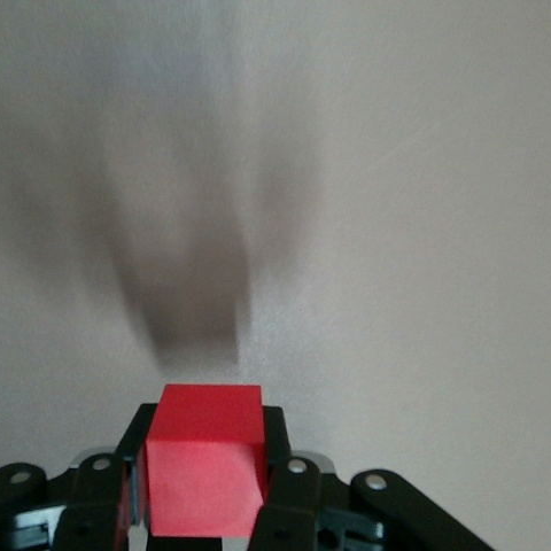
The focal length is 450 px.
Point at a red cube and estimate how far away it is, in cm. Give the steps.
Pixel: (204, 444)
Edge pixels: (147, 460), (265, 460)
Apparent span = 265 - 147 = 118 px
True span ≈ 3.3 cm
Distance = focal length · true span / apparent span = 450 · 3.3 / 118 = 12.6 cm
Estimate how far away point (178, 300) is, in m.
0.194
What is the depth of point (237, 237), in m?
0.187
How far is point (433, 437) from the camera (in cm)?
22.0
